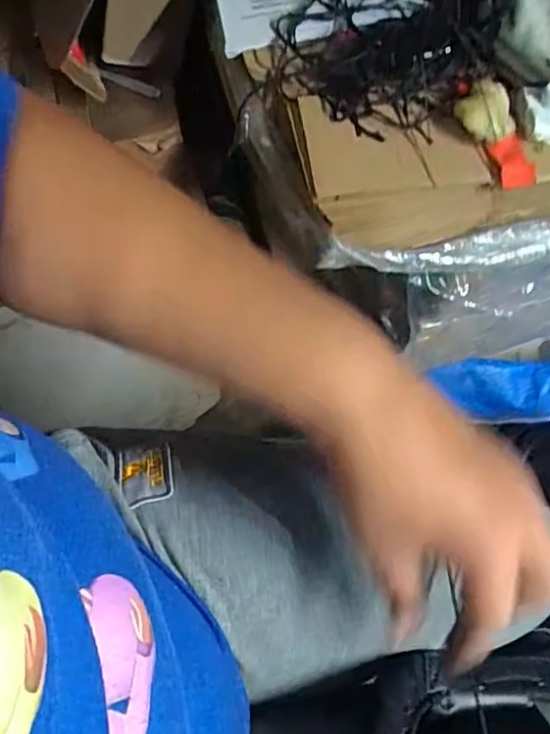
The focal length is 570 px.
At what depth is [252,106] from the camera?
1.364 feet

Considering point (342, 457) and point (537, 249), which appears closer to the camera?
point (342, 457)

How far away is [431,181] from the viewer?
383mm

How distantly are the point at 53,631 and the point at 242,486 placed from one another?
161mm

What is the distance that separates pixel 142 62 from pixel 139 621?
0.492 metres

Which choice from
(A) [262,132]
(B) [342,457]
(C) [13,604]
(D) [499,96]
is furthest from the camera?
(A) [262,132]

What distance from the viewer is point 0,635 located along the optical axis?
0.138m

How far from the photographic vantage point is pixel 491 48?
16.03 inches

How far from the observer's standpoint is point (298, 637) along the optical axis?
30.4 centimetres

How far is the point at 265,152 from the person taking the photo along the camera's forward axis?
0.414 meters

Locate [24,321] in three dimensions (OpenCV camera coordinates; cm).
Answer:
(-25.3, -4.5, 56.4)

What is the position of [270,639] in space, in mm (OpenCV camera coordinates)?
(-3, 145, 302)

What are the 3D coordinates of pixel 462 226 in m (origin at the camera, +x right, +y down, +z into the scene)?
(0.134, -0.101, 0.411)

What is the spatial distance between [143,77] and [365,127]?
248 millimetres

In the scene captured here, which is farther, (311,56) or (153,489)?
(311,56)

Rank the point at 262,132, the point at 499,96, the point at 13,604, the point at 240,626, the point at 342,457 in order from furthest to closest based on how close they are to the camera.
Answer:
the point at 262,132
the point at 499,96
the point at 240,626
the point at 342,457
the point at 13,604

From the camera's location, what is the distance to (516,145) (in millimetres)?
387

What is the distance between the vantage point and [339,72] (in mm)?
398

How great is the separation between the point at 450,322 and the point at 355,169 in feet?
0.651

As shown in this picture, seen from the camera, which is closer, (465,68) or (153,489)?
(153,489)

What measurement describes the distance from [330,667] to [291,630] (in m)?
0.036

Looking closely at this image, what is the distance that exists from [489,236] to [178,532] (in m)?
0.296

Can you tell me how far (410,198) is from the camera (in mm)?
386
